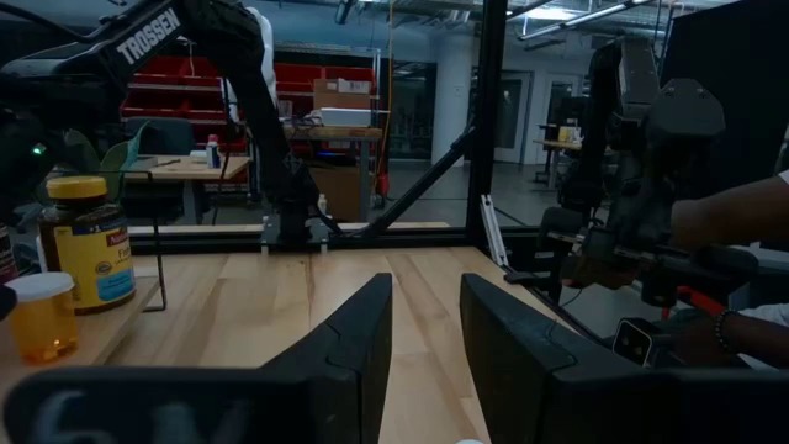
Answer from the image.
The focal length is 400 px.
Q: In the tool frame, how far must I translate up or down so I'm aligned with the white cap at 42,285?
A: 107 millimetres down.
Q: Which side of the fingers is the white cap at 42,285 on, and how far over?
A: 314 millimetres left.
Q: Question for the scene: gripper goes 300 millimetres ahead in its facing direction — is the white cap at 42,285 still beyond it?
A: No.
